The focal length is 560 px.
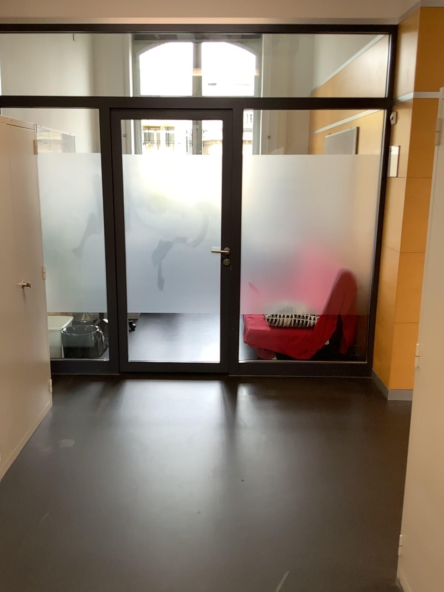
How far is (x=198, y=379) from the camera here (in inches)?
174

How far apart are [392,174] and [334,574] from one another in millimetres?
2902

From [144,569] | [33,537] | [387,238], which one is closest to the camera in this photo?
[144,569]

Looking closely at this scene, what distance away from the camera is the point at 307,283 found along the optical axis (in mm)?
4471

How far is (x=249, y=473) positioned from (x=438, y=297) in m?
1.59

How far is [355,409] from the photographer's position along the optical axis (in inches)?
156

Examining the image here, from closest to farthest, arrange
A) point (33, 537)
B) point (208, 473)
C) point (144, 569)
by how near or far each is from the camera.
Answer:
1. point (144, 569)
2. point (33, 537)
3. point (208, 473)

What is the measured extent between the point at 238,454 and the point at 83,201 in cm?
227

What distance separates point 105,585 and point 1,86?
3.80m

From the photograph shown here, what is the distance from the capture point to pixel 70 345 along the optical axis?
15.4 feet

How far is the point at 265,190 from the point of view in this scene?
4.30 metres

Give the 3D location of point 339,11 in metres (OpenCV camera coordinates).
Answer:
(0.84, -2.04, 4.06)

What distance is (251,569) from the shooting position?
2.34m

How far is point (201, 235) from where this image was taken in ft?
14.4

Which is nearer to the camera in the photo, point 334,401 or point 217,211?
point 334,401

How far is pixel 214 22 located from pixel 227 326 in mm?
2260

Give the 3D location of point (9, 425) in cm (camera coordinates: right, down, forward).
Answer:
(-116, 71, 306)

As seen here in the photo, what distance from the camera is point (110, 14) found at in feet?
13.1

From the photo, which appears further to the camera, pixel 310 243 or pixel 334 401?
pixel 310 243

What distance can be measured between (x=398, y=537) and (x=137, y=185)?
306cm

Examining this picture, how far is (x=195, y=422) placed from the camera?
147 inches

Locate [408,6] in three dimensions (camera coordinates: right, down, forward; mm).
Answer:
(1297, -2009, 3937)
